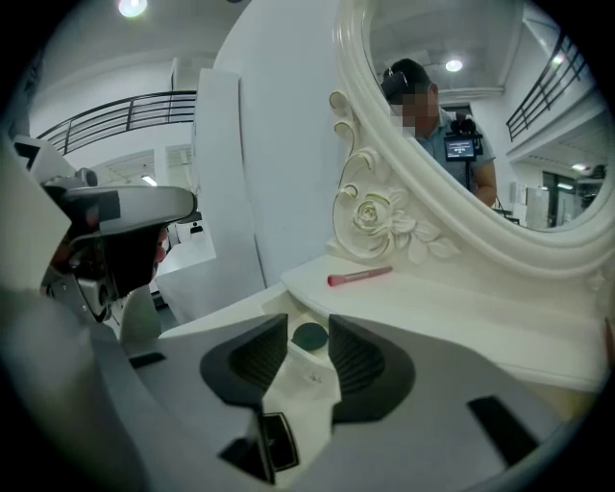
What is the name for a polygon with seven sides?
A heptagon
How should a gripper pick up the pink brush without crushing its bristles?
It should grip the brush gently by its handle, away from the bristles.
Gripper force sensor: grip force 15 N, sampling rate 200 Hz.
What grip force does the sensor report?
15 N
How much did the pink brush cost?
Can't tell from the photo.
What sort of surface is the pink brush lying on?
It is lying on a smooth white tabletop below an ornate mirror frame.
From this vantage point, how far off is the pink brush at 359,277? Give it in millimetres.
Roughly 217 millimeters.
